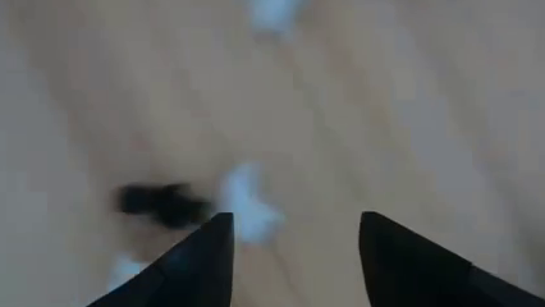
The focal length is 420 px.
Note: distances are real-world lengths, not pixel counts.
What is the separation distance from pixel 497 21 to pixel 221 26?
0.381 ft

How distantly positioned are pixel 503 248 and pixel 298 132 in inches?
3.85

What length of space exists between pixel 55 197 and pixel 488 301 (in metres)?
0.15

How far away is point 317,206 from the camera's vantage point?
16.7cm

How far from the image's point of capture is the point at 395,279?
8.4 centimetres

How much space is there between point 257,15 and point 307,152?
0.194ft

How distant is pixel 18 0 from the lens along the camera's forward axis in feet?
0.53

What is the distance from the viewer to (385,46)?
0.17 metres

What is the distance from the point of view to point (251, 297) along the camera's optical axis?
16.3 cm

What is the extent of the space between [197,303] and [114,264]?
105 millimetres

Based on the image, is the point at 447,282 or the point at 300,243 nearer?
the point at 447,282

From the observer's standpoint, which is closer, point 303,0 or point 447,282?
point 447,282

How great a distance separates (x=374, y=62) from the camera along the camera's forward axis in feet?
0.57

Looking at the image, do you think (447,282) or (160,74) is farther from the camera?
(160,74)

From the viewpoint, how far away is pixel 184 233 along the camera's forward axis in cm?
16.2

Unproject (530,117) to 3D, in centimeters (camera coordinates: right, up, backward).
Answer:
(10.8, 1.5, -17.8)

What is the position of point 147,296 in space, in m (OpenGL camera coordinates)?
(-0.019, -0.022, -0.062)

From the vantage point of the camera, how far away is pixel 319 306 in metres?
0.17

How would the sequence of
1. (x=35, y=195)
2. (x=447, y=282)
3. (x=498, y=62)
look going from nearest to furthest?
(x=447, y=282) < (x=35, y=195) < (x=498, y=62)

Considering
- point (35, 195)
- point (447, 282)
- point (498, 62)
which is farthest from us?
point (498, 62)

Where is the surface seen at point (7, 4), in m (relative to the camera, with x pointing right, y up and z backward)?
(-0.105, 0.059, -0.160)

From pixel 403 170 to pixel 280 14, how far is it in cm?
8.1

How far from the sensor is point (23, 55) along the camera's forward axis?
0.16 meters
